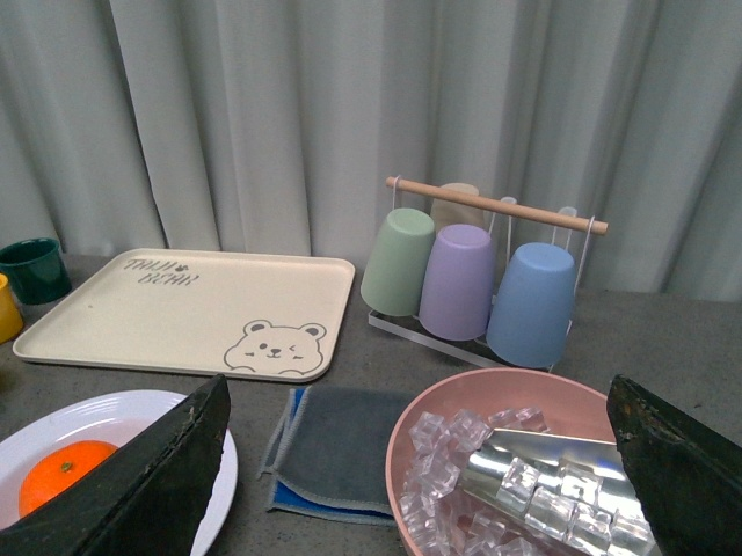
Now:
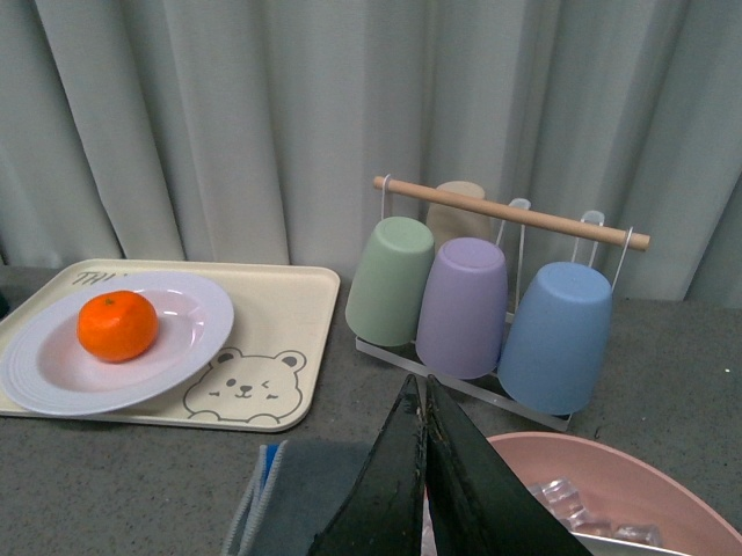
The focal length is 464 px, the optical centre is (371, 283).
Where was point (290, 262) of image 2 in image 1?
[312, 253]
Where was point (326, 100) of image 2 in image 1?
[347, 113]
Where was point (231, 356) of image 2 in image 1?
[262, 326]
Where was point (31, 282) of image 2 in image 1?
[88, 267]
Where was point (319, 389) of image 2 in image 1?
[337, 353]
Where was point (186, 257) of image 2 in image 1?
[221, 248]
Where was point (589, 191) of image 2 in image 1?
[571, 194]
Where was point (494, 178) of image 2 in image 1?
[489, 181]
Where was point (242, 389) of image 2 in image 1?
[273, 351]
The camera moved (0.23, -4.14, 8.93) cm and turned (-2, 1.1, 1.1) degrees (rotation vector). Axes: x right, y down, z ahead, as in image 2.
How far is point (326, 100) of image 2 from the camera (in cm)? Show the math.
Match in image 1: (347, 113)
Lens distortion: small
With the camera's turn undone = (347, 113) rotated by (2, -1.1, -1.1) degrees = (334, 95)
Shift in x = 334 - 326 = 8 px, too small to triangulate
Depth ≈ 50.5 cm
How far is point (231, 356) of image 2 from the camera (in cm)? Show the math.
Match in image 1: (262, 326)
Lens distortion: small
With the camera's turn undone = (262, 326) rotated by (2, -1.1, -1.1) degrees = (254, 312)
Shift in y = 312 - 356 = -44 px
Pixels from centre = 312 - 283 = 29 px
Depth = (focal length × move down - pixels from centre × move ahead) / shift = (464 × (-4.14) - 29 × 8.93) / (-44) = (-1920.96 - 258.97) / (-44) = -2179.93 / (-44) = 49.5 cm
